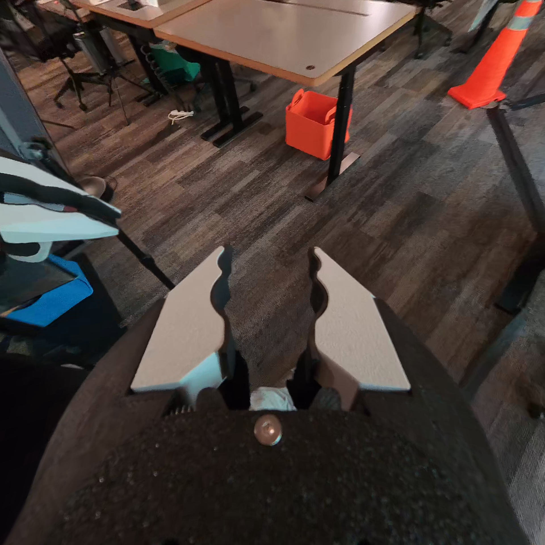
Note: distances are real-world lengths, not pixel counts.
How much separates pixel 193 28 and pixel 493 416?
7.885 feet

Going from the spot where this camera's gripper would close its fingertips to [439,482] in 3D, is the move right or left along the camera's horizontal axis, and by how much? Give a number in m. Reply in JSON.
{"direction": "right", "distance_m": 0.032}

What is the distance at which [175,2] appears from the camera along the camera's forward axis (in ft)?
4.692

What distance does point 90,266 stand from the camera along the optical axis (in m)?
1.556

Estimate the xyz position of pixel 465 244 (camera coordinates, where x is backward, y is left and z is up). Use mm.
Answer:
(-1316, -1113, 161)

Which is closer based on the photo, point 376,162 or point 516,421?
point 516,421

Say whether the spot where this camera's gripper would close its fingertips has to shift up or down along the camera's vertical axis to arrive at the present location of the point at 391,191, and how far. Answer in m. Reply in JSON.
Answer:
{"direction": "up", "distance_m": 0.539}

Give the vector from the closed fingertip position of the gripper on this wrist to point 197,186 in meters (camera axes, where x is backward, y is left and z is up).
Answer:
(-1.661, 0.597, 0.668)

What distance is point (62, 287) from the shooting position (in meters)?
1.250

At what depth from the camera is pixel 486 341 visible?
1.075 m

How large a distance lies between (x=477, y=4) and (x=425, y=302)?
3996mm

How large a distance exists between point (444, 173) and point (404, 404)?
204.2cm

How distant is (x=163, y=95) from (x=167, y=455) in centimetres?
344.4

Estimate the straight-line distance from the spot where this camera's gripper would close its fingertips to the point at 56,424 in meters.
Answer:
0.293

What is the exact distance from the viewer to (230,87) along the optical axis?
178.2 centimetres

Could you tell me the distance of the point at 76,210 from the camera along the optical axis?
7.82 inches

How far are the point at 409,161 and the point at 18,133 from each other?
2009mm

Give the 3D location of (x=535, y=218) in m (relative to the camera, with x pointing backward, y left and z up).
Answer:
(-1.333, -1.532, 0.312)

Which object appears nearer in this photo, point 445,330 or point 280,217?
point 445,330

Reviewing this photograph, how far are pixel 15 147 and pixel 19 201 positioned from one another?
1.588ft

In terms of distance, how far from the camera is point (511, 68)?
80.94 inches

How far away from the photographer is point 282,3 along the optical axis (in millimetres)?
1306

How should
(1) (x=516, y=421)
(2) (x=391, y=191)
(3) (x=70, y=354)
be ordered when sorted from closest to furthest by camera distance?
(1) (x=516, y=421), (3) (x=70, y=354), (2) (x=391, y=191)

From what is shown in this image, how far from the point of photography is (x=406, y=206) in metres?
1.490

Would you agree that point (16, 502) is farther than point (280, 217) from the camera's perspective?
No

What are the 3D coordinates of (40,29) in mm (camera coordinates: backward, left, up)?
(-2165, 2197, 2299)

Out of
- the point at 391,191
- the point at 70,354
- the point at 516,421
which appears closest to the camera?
the point at 516,421
